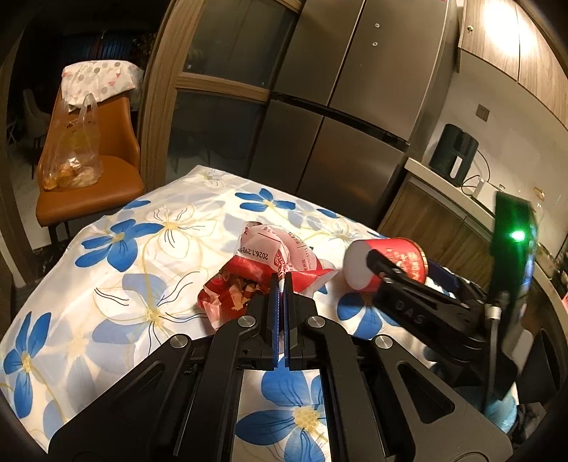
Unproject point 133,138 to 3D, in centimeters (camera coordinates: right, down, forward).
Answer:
(-60.9, -36.2, 68.4)

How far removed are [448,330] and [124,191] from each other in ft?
2.562

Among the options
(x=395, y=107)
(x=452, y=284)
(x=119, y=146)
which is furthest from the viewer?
(x=119, y=146)

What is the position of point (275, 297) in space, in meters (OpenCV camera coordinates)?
(-0.003, 0.034, 0.100)

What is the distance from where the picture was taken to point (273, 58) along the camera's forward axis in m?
0.907

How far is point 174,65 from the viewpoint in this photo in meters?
0.587

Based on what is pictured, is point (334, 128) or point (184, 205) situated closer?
point (184, 205)

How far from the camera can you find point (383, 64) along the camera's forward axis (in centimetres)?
57.1

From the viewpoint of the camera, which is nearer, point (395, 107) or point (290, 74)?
point (395, 107)

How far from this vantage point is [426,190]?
72.4 centimetres

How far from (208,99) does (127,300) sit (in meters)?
0.945

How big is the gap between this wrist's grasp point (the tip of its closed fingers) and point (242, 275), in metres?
0.025

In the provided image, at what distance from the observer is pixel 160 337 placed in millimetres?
121

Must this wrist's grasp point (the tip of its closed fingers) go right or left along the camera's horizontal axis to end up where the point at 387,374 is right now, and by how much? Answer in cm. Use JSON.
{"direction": "right", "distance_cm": 3.4}

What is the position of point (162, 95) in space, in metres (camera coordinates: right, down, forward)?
(-0.466, -0.513, 0.639)

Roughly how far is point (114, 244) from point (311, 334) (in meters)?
0.208

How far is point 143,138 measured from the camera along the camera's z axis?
689mm

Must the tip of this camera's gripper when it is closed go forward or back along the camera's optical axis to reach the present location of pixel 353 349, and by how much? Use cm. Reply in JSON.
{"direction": "back", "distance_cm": 6.7}

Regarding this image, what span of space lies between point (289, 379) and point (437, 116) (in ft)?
4.605

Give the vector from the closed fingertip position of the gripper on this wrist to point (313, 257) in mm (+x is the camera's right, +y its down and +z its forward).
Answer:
(21, -14, 11)

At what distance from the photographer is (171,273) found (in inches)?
6.76

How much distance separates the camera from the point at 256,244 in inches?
5.30

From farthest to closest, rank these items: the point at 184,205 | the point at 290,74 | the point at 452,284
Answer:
the point at 290,74
the point at 184,205
the point at 452,284

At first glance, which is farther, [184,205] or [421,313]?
[184,205]

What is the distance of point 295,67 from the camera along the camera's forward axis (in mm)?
820

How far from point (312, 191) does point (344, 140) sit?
268 millimetres

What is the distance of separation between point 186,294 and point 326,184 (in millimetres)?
807
